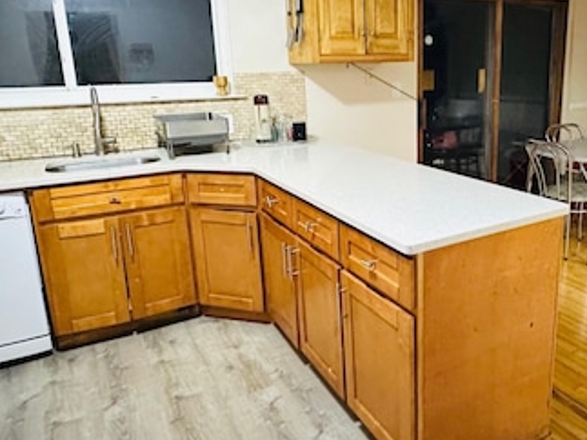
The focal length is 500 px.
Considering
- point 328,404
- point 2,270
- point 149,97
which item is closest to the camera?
point 328,404

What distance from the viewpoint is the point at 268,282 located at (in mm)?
2786

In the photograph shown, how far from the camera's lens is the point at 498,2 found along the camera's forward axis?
391cm

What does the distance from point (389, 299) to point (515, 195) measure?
0.64 m

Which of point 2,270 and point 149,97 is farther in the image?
point 149,97

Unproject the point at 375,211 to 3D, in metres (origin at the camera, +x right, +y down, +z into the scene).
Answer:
(0.29, -0.03, 1.68)

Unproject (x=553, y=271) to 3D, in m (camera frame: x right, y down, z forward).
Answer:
(0.91, 0.18, 1.61)

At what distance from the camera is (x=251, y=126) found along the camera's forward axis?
3.45 metres

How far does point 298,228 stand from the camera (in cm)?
219

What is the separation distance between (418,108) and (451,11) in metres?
0.86

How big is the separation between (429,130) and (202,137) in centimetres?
198

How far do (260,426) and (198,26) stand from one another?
2.42m

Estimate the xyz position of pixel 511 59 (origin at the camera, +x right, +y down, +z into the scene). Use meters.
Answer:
(1.99, -1.47, 4.14)

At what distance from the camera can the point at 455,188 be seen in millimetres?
1904

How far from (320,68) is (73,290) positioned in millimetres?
2020

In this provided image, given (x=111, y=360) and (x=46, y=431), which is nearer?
(x=46, y=431)

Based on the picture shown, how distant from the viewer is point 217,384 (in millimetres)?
2440

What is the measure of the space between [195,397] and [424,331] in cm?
128

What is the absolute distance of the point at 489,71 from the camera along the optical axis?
13.3 feet

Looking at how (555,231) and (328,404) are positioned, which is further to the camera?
(328,404)

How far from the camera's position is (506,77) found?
4.15 meters

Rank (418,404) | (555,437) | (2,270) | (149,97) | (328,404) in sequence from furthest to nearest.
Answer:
(149,97)
(2,270)
(328,404)
(555,437)
(418,404)

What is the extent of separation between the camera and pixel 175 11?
3224 mm
